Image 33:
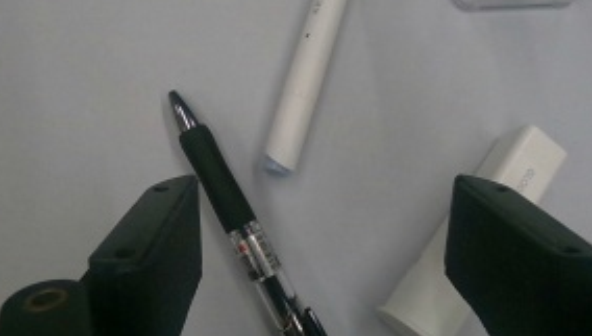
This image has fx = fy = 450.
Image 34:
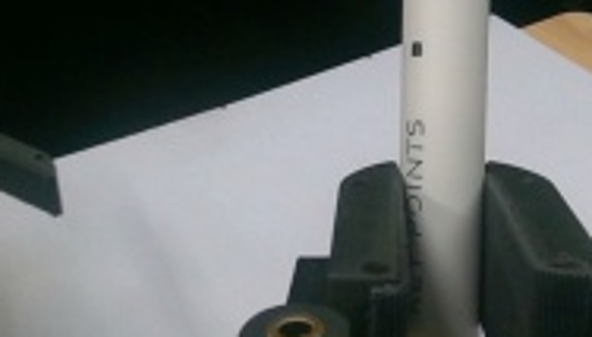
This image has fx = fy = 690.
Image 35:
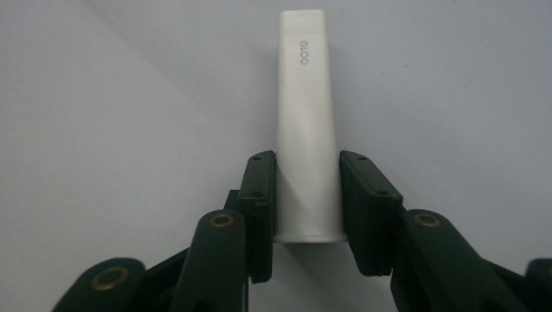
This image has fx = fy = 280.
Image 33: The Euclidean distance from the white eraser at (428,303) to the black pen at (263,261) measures 5.5 cm.
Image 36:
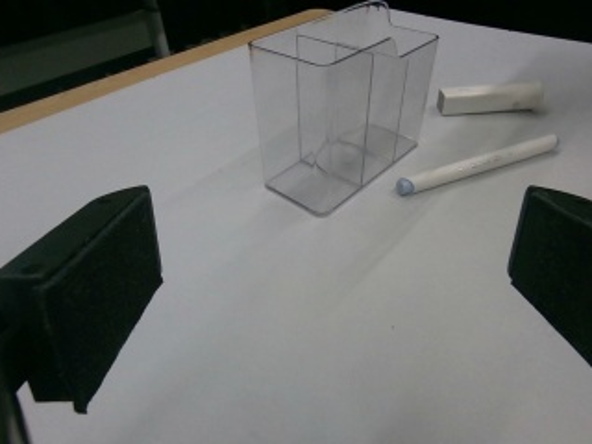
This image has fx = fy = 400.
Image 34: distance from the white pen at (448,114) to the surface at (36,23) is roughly 68.3 cm
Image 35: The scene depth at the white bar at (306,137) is 8.0 cm.
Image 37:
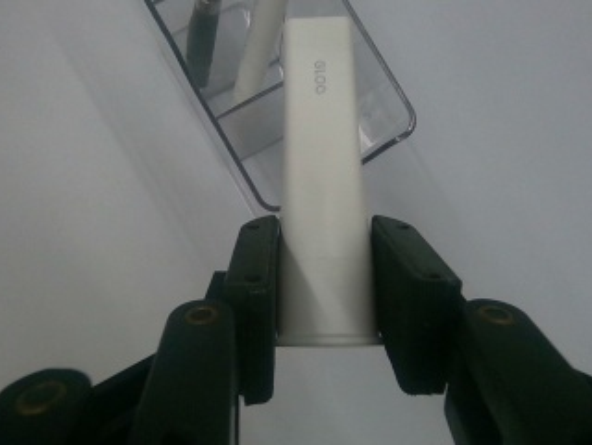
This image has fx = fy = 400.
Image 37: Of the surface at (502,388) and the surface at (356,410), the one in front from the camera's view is the surface at (502,388).
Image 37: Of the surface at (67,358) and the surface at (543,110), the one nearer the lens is the surface at (67,358).
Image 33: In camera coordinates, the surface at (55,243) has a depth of 15.0 cm.
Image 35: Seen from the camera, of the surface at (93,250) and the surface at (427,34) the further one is the surface at (427,34).
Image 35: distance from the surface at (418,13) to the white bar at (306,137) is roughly 10.7 cm
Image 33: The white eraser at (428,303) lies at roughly 14.6 cm from the camera.
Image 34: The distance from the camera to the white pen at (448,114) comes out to 8.1 cm.
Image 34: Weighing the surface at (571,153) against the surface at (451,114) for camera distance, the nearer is the surface at (451,114).
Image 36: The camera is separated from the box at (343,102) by 22.5 cm.
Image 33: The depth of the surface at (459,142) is 18.4 cm.
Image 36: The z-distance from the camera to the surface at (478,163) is 29.1 cm.
